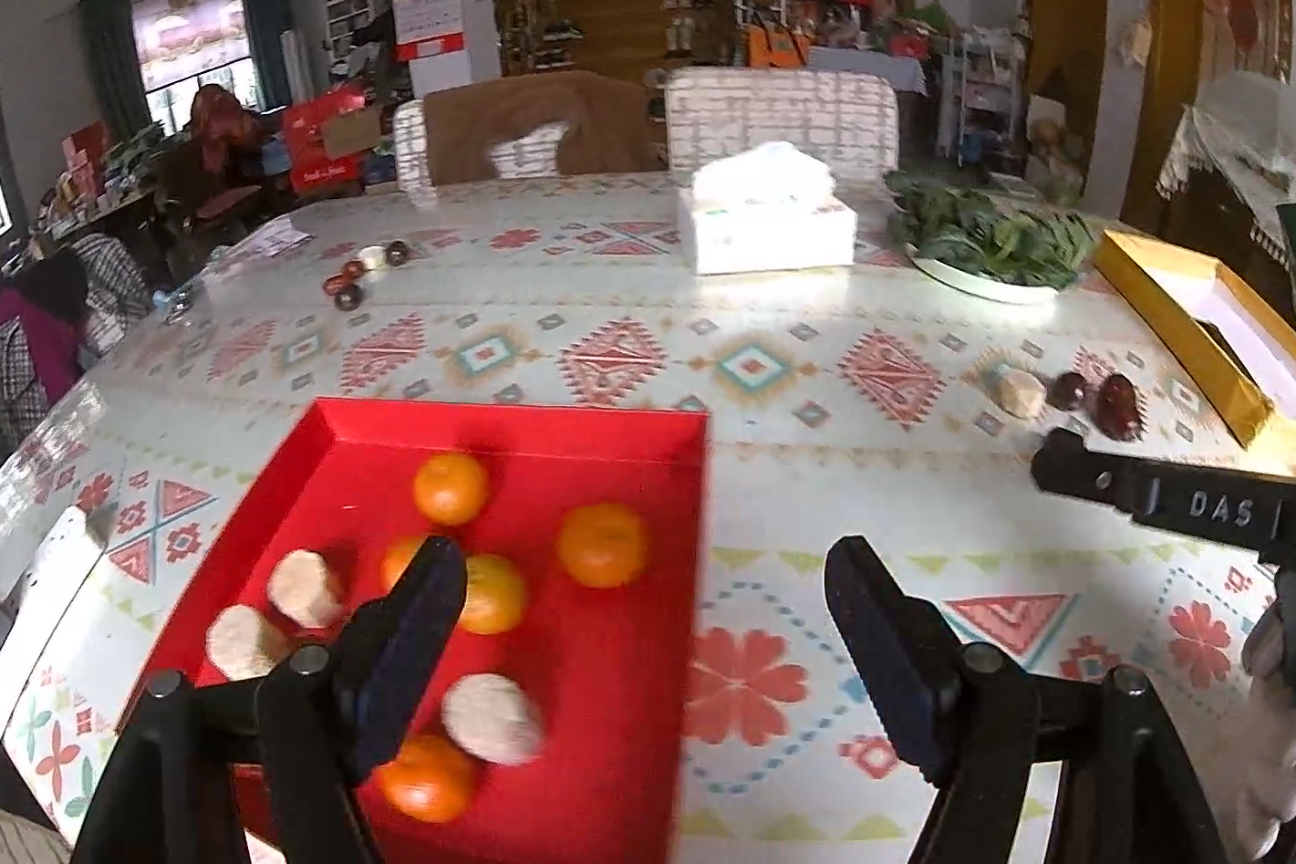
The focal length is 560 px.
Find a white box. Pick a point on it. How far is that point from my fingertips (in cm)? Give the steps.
Where the fingertips would meet: at (646, 538), depth ≈ 13.1 cm
White box: at (768, 235), depth ≈ 43.5 cm
Forward = object depth − fingertip depth = 43.5 − 13.1 = 30.4 cm
Right of the fingertips ≈ 9.8 cm
Down from the fingertips ≈ -16.1 cm
Distance = √(forward² + right² + down²) = √(30.4² + 9.8² + (-16.1)²) = 35.8 cm
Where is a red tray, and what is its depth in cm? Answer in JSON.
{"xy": [555, 857], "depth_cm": 14.0}
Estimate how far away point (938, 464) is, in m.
0.277
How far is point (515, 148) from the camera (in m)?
0.897
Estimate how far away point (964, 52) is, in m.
2.857
